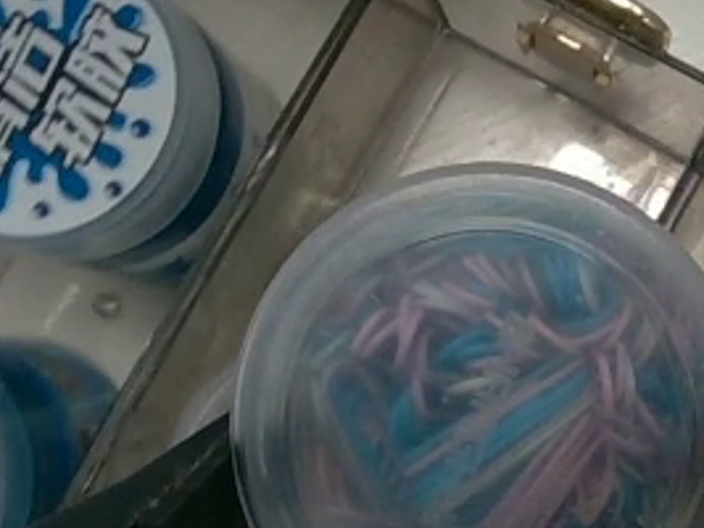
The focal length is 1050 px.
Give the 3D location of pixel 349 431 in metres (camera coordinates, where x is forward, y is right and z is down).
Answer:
(0.123, 0.000, 0.019)

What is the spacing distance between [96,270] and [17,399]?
62mm

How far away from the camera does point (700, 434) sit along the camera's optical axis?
0.391ft

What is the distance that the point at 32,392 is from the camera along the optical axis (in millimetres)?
245

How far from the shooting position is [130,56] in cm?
21.8

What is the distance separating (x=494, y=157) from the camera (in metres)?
0.271

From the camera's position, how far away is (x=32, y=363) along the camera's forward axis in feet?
0.852

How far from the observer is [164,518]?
0.336 ft

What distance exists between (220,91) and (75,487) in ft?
0.287

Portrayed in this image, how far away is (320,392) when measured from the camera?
12.4 cm

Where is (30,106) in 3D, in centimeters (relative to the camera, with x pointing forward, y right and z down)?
(22.1, -6.3, -3.1)

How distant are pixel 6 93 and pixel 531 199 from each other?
0.133 m

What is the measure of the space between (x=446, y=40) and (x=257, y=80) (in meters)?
0.050

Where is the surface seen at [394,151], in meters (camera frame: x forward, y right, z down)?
(0.277, 0.012, -0.029)

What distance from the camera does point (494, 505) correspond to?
12.1 centimetres

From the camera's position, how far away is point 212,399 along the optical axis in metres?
0.233

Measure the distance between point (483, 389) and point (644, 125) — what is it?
152 millimetres

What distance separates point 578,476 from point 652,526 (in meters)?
0.011
